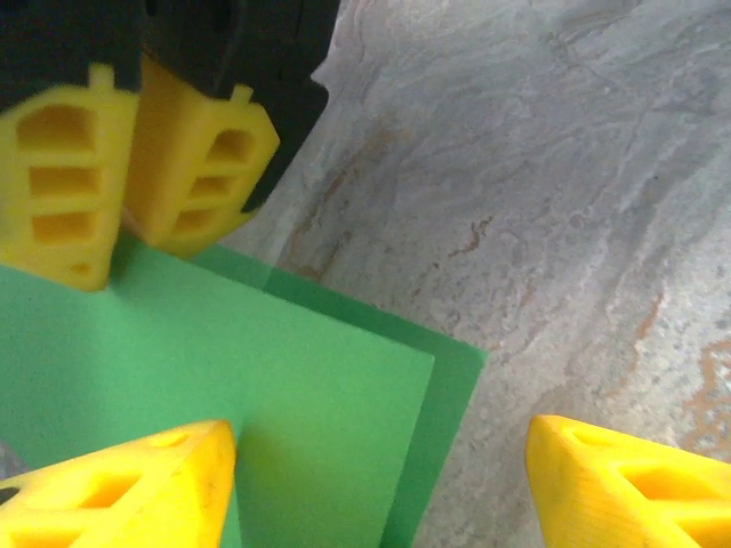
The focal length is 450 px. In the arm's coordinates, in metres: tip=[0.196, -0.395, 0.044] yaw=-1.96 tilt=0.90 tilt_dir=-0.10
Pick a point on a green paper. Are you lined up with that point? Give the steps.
Green paper: at (458, 362)
Going straight down, the gripper lands at: (377, 443)
Gap right in the image ≈ 0.014 m
Gap up in the image ≈ 0.021 m
Image right, in the arm's axes = (cos(yaw), sin(yaw)) = (cos(-1.96), sin(-1.96)) = (-0.379, -0.925)
Image up, in the arm's axes = (-sin(yaw), cos(yaw)) = (0.925, -0.379)
Move = gap right × image right + gap up × image up = 0.014 × (-0.379, -0.925) + 0.021 × (0.925, -0.379) = (0.014, -0.021) m
Target = tip + move = (0.196, -0.395) + (0.014, -0.021) = (0.210, -0.416) m
Distance to move = √(0.014² + (-0.021)²) = 0.025 m
Lined up (within 0.02 m)? 0.025 ≥ 0.02, so no
